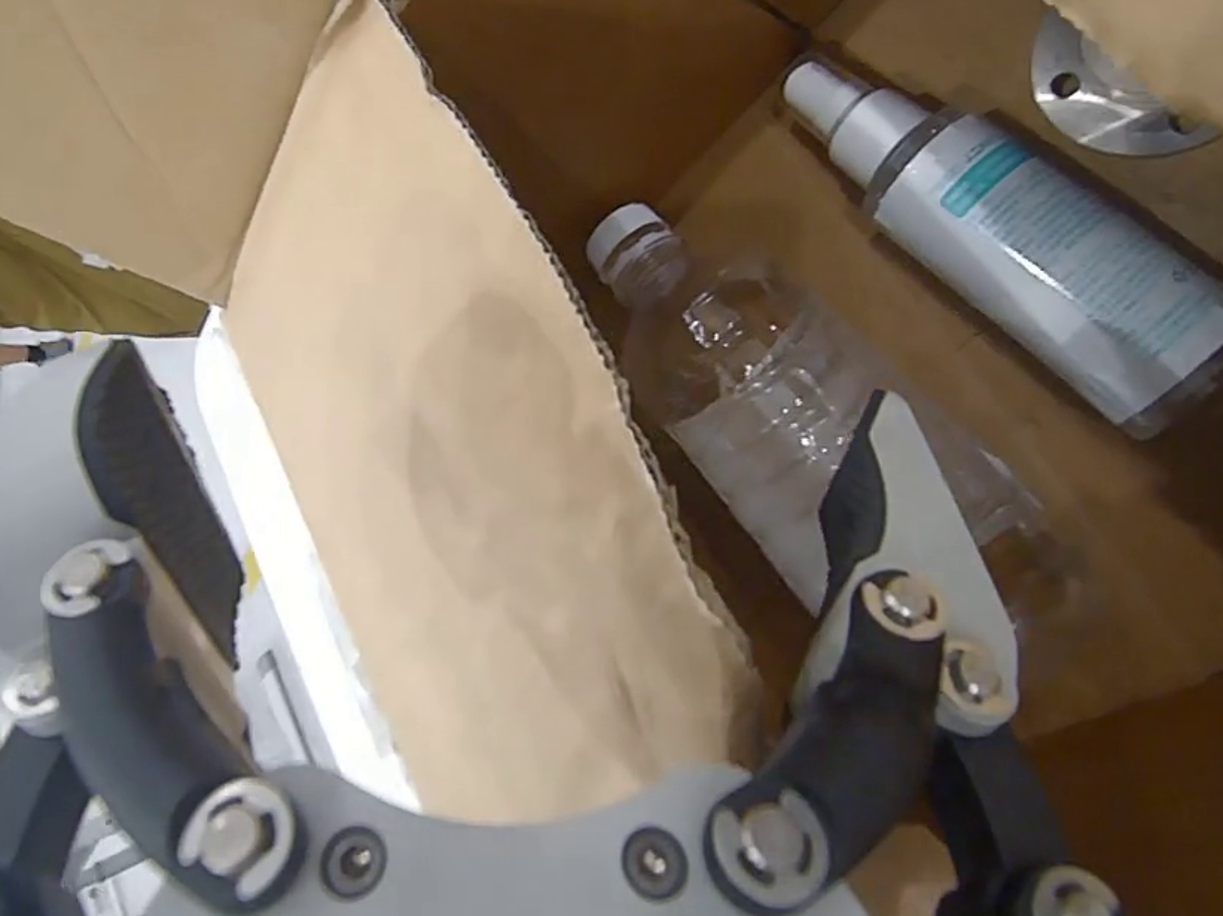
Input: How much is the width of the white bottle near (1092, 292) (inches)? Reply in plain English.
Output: A grasp on the white bottle near (1092, 292) requires a jaw opening of about 1.5 in.
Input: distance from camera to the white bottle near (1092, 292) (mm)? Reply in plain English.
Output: The range from the camera to the white bottle near (1092, 292) is 165 mm.
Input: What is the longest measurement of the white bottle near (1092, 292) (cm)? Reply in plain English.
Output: The longest visible dimension of the white bottle near (1092, 292) is 13.8 cm.
